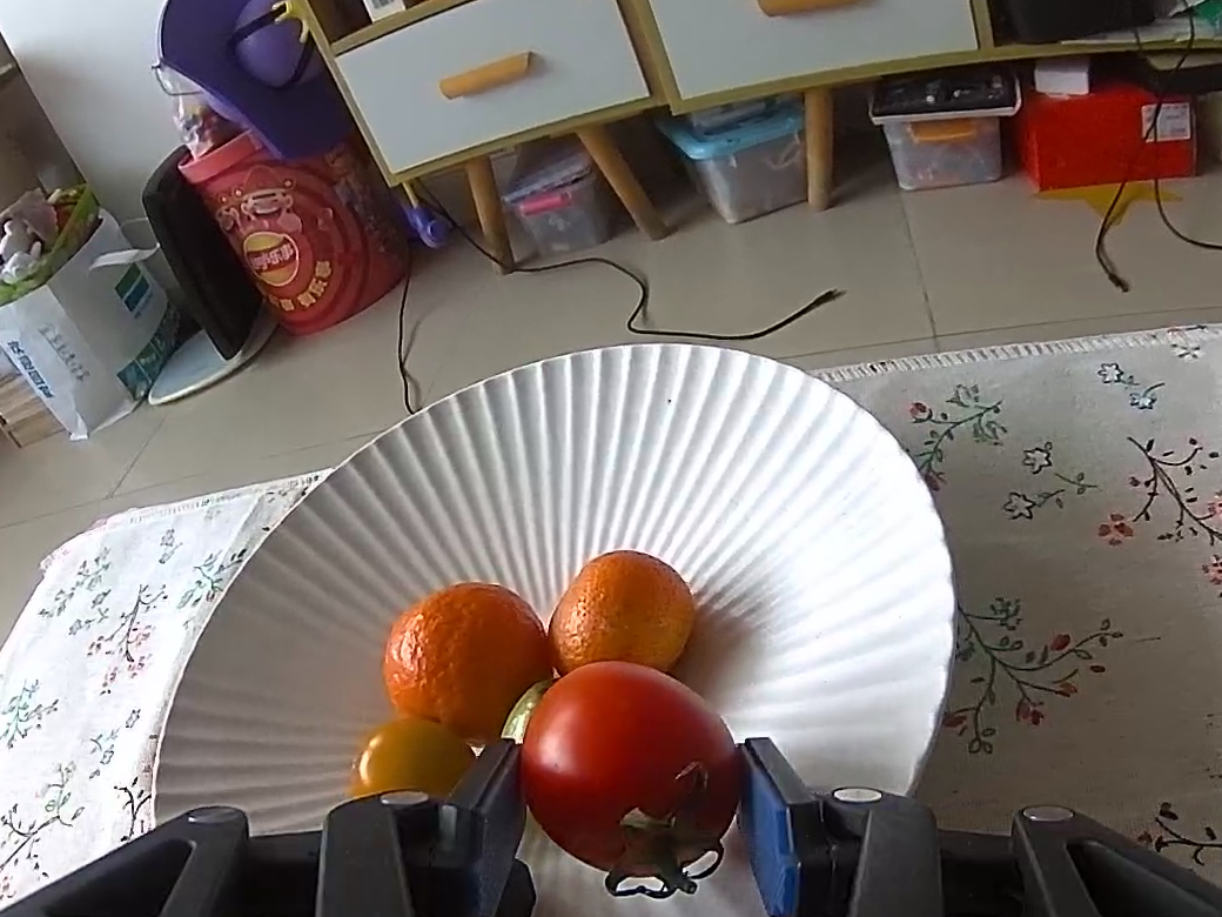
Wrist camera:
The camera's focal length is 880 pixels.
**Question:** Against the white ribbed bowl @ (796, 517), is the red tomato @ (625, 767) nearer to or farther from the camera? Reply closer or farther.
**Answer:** Closer

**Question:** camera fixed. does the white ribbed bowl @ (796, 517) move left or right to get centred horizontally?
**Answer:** Left

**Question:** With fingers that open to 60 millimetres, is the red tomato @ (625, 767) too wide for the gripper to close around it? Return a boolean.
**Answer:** False

